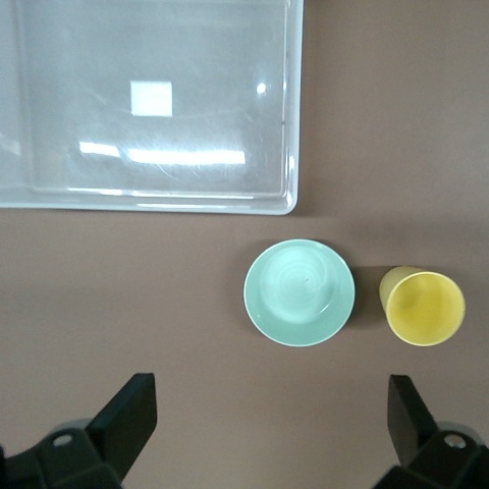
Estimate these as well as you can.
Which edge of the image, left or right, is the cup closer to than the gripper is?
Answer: right
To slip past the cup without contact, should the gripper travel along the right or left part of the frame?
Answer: left
